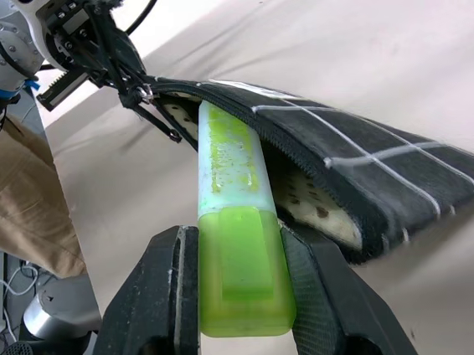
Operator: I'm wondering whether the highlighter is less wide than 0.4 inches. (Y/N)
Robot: N
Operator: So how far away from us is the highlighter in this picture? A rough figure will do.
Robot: 4 inches
